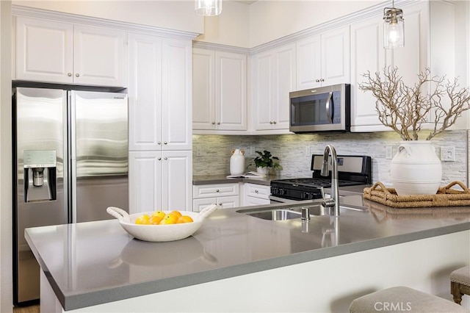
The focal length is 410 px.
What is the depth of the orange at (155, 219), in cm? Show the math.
Edge pixels: (148, 218), (164, 218)
True size ~ 5.6 cm
Apparent size = 164 - 148 = 16 px
Distance from the camera = focal length * true size / apparent size = 410 * 5.6 / 16 = 143.5 cm
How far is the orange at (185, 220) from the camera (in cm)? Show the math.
Edge pixels: (177, 221), (193, 220)
True size ~ 6.1 cm
Apparent size = sqrt((193 - 177)**2 + (221 - 220)**2) = 16 px
Distance from the camera = focal length * true size / apparent size = 410 * 6.1 / 16 = 156.3 cm
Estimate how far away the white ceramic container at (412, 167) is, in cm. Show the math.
Edge pixels: (415, 140), (415, 195)
True size ~ 29.4 cm
Apparent size = 195 - 140 = 55 px
Distance from the camera = focal length * true size / apparent size = 410 * 29.4 / 55 = 219.2 cm
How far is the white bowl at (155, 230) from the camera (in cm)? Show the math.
Edge pixels: (106, 210), (217, 207)
True size ~ 39.5 cm
Apparent size = sqrt((217 - 106)**2 + (210 - 207)**2) = 111 px
Distance from the camera = focal length * true size / apparent size = 410 * 39.5 / 111 = 145.9 cm
